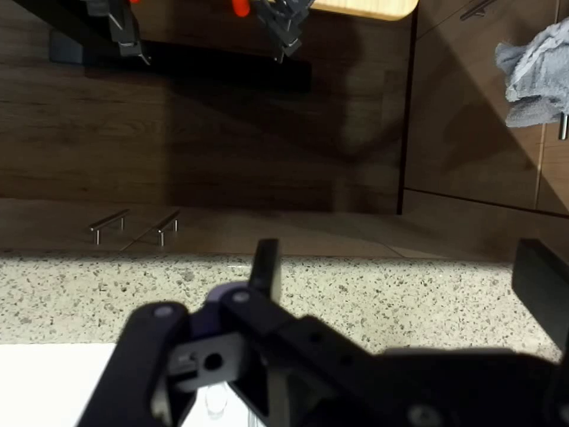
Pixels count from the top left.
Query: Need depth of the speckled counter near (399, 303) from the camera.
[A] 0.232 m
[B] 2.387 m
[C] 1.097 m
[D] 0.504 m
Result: D
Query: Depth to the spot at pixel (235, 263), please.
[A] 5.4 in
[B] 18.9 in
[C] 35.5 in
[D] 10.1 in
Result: B
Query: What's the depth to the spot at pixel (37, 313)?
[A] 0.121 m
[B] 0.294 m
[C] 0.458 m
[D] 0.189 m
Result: C
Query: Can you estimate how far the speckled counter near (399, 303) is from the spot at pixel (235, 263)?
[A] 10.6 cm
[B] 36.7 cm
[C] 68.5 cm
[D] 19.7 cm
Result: D
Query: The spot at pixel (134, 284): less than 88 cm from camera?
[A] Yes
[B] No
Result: A
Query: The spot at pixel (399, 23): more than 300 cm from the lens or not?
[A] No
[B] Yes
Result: A
